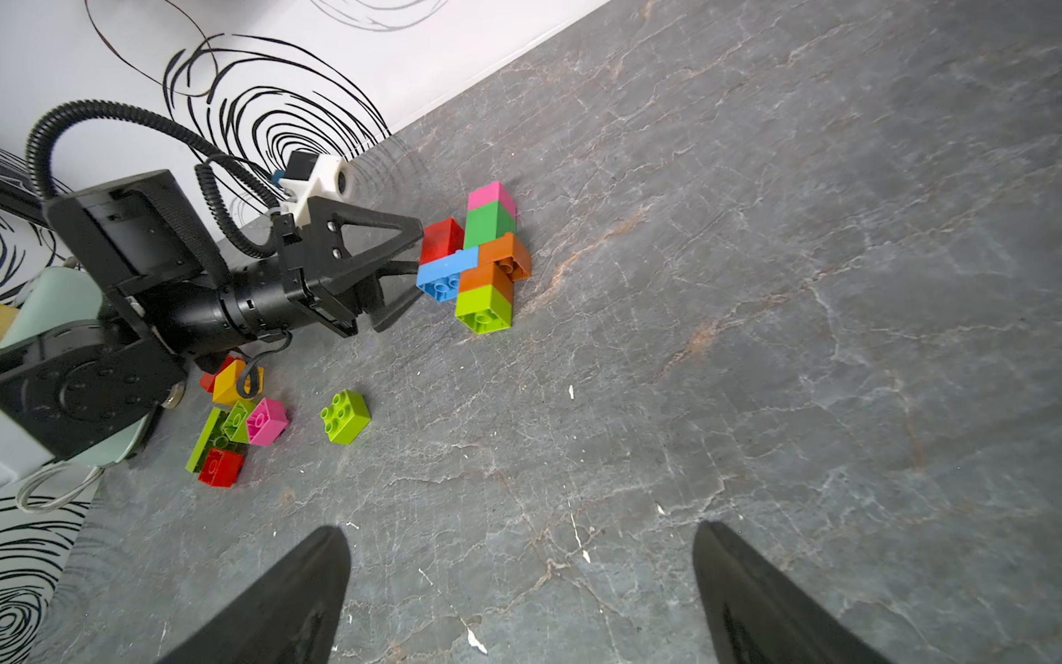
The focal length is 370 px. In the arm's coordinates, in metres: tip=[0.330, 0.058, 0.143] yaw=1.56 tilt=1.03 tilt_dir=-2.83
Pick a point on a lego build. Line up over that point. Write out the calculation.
Lego build: pixel (478, 259)
Spot straight below the gripper: (639, 543)
Offset right in the image ≈ -0.091 m
Offset up in the image ≈ 0.185 m
Image right, in the arm's axes = (cos(yaw), sin(yaw)) = (cos(1.56), sin(1.56)) = (0.011, 1.000)
Image up, in the arm's axes = (-sin(yaw), cos(yaw)) = (-1.000, 0.011)
Move = offset right * image right + offset up * image up = -0.091 * (0.011, 1.000) + 0.185 * (-1.000, 0.011) = (-0.186, -0.089) m
New position = tip + move = (0.330, 0.058) + (-0.186, -0.089) = (0.144, -0.031) m
Length of the move = sqrt((-0.186)^2 + (-0.089)^2) = 0.206 m
Lined up before the move (within 0.02 m)? 0.206 >= 0.02, so no
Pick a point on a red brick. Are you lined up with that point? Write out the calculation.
Red brick: pixel (441, 240)
Spot straight below the gripper: (639, 543)
Offset right in the image ≈ -0.131 m
Offset up in the image ≈ 0.218 m
Image right, in the arm's axes = (cos(yaw), sin(yaw)) = (cos(1.56), sin(1.56)) = (0.011, 1.000)
Image up, in the arm's axes = (-sin(yaw), cos(yaw)) = (-1.000, 0.011)
Move = offset right * image right + offset up * image up = -0.131 * (0.011, 1.000) + 0.218 * (-1.000, 0.011) = (-0.219, -0.129) m
New position = tip + move = (0.330, 0.058) + (-0.219, -0.129) = (0.111, -0.071) m
Length of the move = sqrt((-0.219)^2 + (-0.129)^2) = 0.254 m
Lined up (within 0.02 m)? 0.254 >= 0.02, so no
